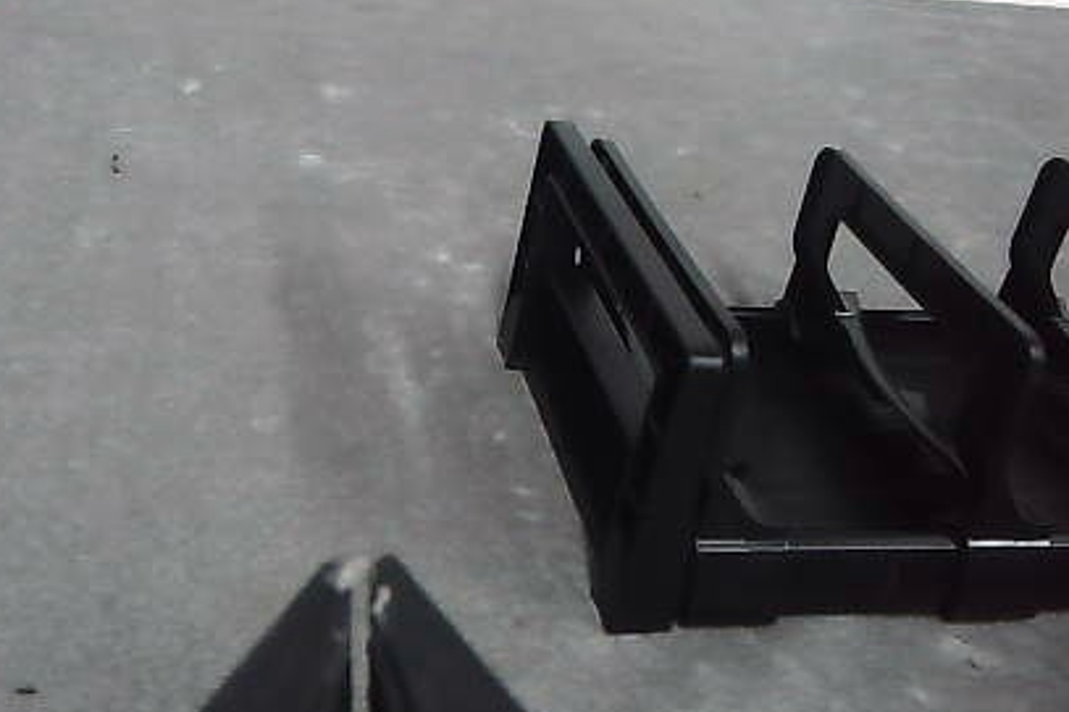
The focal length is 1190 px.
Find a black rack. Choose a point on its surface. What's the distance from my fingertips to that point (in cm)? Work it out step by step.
Where the fingertips would meet: at (370, 598), depth ≈ 12.3 cm
Black rack: at (957, 455), depth ≈ 29.7 cm
Forward = object depth - fingertip depth = 29.7 - 12.3 = 17.4 cm
Right of the fingertips ≈ 14.6 cm
Down from the fingertips ≈ 0.6 cm
Distance = sqrt(forward^2 + right^2 + down^2) = sqrt(17.4^2 + 14.6^2 + 0.6^2) = 22.7 cm
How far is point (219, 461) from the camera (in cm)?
32.0
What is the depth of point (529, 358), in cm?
36.7
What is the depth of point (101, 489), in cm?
30.6
